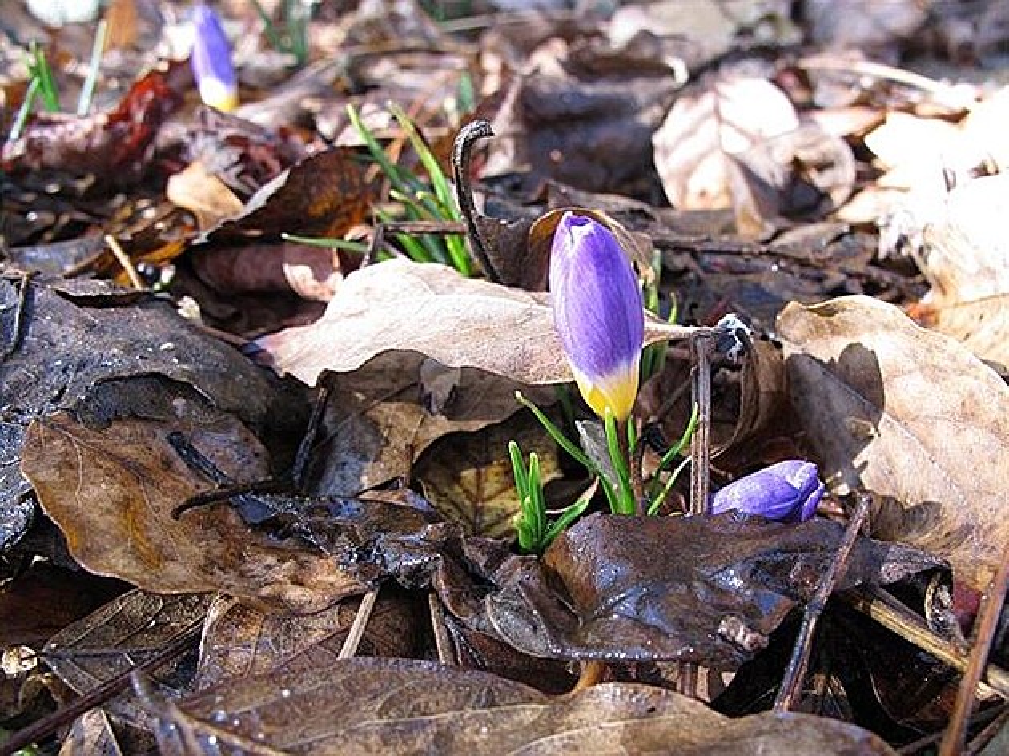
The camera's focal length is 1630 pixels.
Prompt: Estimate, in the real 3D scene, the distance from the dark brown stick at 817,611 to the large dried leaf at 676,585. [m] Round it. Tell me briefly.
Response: 0.02 meters or so.

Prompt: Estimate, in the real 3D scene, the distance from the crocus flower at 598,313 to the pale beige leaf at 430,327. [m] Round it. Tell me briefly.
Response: 0.05 meters or so.

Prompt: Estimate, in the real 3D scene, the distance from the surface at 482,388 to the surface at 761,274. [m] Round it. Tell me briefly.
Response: 0.09 meters or so.

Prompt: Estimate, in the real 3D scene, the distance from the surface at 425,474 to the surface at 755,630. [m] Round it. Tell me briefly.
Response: 0.09 meters or so.

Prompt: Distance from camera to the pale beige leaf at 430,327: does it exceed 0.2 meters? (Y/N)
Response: Y

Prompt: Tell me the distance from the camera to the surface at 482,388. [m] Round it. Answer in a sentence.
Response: I'd estimate 0.33 meters.

